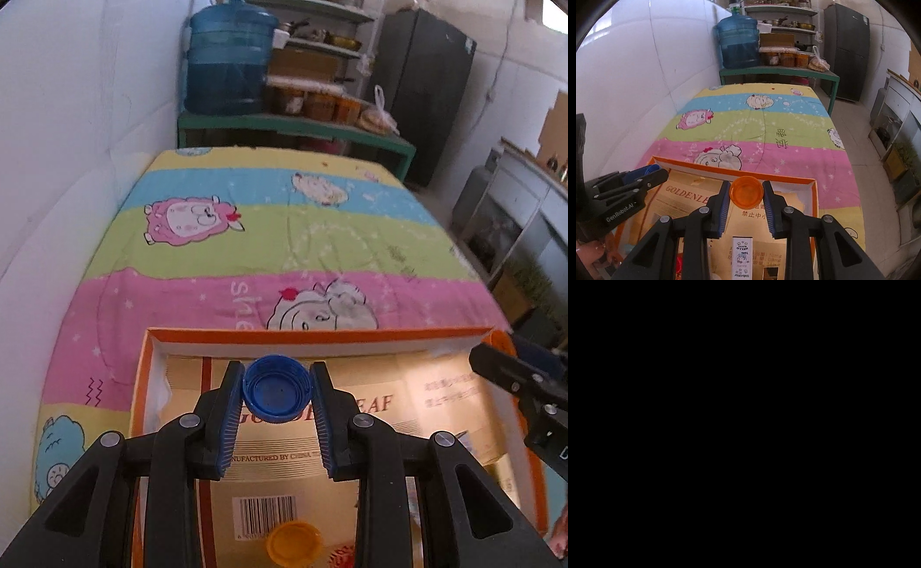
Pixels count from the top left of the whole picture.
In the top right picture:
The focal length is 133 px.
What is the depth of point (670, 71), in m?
0.350
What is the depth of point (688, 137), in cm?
30.7
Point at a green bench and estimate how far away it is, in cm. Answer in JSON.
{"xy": [778, 72], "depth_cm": 71.1}
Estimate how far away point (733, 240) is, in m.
0.136
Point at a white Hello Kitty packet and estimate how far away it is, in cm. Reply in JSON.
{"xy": [741, 256], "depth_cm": 12.1}
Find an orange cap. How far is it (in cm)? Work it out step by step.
Location: (746, 192)
Opposite edges: (746, 175), (746, 210)
Apparent size = 210 − 175 = 35 px
Physical size ≈ 3.1 cm
Distance = focal length × physical size ÷ apparent size = 133 × 3.1 ÷ 35 = 11.8 cm
